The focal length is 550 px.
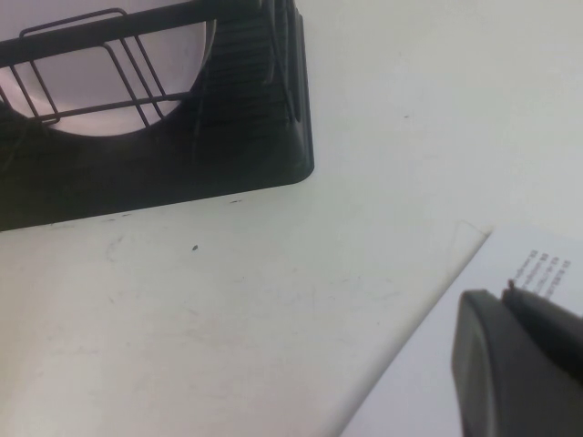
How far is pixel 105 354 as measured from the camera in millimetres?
304

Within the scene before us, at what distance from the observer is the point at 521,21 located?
1.525ft

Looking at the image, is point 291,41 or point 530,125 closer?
point 530,125

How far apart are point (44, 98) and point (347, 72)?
244 millimetres

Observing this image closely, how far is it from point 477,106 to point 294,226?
0.17 m

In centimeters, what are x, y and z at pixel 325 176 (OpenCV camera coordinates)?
(2.9, -3.4, 37.8)

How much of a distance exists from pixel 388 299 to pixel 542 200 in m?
0.12

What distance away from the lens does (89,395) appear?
0.28 metres

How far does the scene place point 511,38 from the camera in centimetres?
45.2

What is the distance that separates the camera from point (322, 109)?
43.2 centimetres

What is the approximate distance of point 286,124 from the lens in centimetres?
41.6

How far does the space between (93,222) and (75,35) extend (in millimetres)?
124

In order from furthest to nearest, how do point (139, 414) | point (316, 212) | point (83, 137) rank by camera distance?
point (83, 137), point (316, 212), point (139, 414)

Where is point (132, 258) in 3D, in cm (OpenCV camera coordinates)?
(-9.8, 2.2, 35.8)

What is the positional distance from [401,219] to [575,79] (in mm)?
184

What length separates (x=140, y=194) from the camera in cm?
39.2

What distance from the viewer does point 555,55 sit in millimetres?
427

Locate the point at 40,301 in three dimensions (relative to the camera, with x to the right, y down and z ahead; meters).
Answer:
(-0.151, 0.048, 0.345)

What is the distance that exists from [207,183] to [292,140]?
2.80 inches

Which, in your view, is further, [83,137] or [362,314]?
[83,137]

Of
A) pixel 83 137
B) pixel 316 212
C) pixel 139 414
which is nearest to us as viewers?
pixel 139 414

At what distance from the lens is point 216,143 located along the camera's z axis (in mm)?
416

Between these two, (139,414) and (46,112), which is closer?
(139,414)
